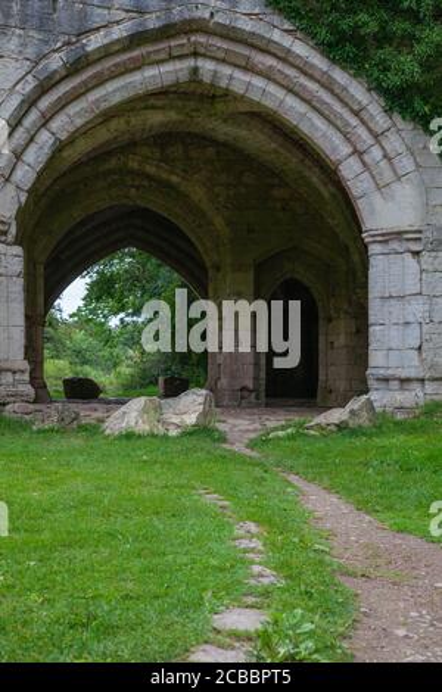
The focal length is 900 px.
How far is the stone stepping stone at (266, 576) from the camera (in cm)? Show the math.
Edges: (250, 579), (279, 579)
True size ≈ 13.9 cm
Size in the image = 279 − 250 = 29 px
Distance from the camera = focal length × true size / size in the image = 900 × 13.9 / 29 = 431.4 cm
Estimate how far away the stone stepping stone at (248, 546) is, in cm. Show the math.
Edges: (235, 543), (262, 546)
True size ≈ 15.3 cm
Size in the image = √((262 − 235)² + (546 − 543)²) = 27 px
Distance from the camera = focal length × true size / size in the image = 900 × 15.3 / 27 = 510.0 cm
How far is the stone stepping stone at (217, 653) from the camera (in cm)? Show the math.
Edges: (188, 655), (247, 655)
True size ≈ 21.2 cm
Size in the image = 247 − 188 = 59 px
Distance from the camera = focal length × true size / size in the image = 900 × 21.2 / 59 = 323.4 cm
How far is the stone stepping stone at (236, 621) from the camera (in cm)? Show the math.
Edges: (212, 617), (266, 620)
True size ≈ 21.6 cm
Size in the image = √((266 − 212)² + (620 − 617)²) = 54 px
Distance from the camera = focal length × true size / size in the image = 900 × 21.6 / 54 = 360.0 cm
